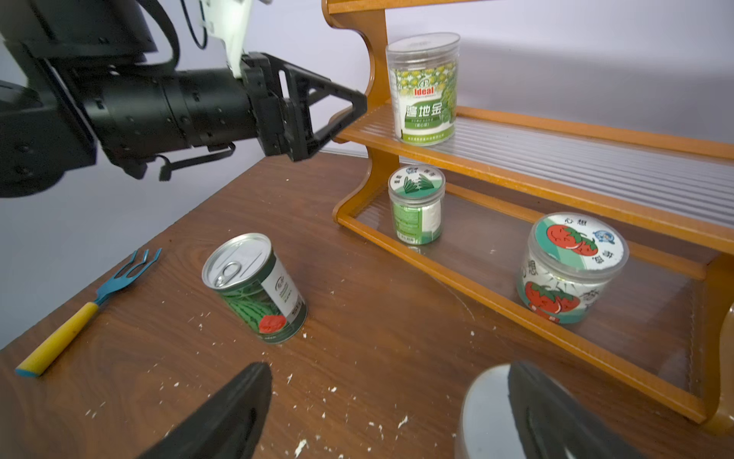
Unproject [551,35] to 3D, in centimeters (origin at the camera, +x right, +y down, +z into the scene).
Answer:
(25.6, -27.0, 37.8)

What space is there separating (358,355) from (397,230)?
17.6cm

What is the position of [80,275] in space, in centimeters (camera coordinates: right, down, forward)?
(-56.0, 7.9, 48.3)

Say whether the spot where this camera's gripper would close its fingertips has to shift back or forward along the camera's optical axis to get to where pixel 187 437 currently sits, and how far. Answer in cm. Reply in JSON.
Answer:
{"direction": "back", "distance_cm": 2.8}

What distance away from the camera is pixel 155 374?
13.17 inches

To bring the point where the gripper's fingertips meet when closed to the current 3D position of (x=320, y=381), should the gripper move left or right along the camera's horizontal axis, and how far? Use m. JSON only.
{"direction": "left", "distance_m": 0.068}

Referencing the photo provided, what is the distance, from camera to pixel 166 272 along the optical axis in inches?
18.31

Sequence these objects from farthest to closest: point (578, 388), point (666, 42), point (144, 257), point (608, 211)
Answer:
point (144, 257)
point (666, 42)
point (578, 388)
point (608, 211)

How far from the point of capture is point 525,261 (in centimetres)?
29.6

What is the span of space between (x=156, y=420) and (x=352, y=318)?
0.812 feet

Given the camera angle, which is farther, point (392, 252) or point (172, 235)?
point (172, 235)

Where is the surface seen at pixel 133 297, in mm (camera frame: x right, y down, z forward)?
(-414, 105, 435)

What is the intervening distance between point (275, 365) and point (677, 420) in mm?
412

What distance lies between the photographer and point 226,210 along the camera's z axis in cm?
58.2

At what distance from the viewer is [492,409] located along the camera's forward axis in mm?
179

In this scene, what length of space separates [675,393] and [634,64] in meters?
0.384

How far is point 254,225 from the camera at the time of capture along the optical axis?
52.6 cm

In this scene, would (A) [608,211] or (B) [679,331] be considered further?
(B) [679,331]

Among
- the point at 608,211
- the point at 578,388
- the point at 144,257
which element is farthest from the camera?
the point at 144,257

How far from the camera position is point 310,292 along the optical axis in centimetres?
39.1

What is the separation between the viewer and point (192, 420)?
2.84 inches

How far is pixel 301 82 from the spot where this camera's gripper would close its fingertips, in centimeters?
21.3

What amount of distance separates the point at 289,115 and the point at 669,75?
494mm

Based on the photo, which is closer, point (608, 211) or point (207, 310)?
point (608, 211)

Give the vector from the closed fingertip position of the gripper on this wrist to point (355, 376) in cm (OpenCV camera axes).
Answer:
(-2.6, 11.0, 20.8)

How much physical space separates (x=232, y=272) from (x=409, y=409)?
0.234m

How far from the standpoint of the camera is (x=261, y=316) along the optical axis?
11.84 inches
